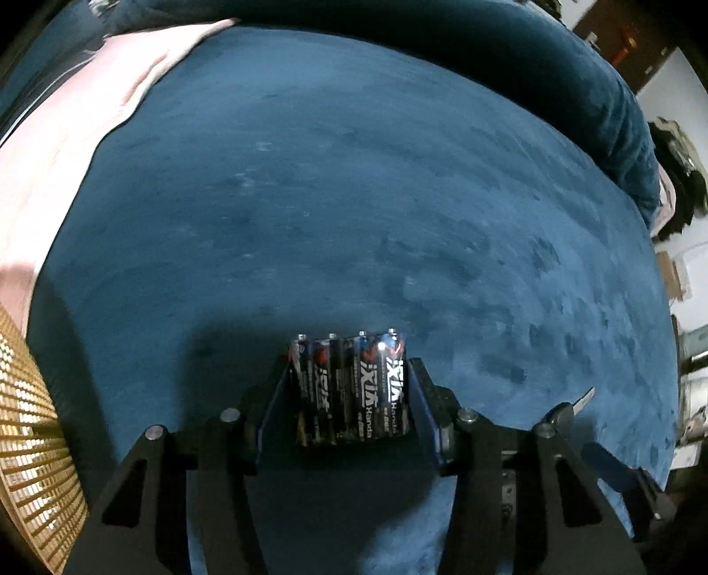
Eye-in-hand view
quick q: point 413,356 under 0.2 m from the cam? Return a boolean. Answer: True
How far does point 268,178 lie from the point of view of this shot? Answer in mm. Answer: I'd estimate 154 mm.
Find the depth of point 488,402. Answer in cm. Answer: 13.6 cm.
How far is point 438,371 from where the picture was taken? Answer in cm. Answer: It's 13.6 cm away.
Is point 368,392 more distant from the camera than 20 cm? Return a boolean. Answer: False
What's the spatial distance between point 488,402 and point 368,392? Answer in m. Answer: Just about 0.082 m.
